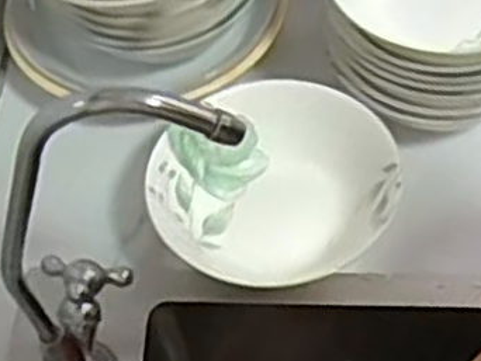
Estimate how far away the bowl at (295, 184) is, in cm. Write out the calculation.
Edges: (142, 184), (401, 184)
True size ~ 14.8 cm
Size in pixels = 401 - 142 = 259 px
Focal length ~ 950 px
Distance from the camera = focal length * true size / size in pixels = 950 * 14.8 / 259 = 54.3 cm
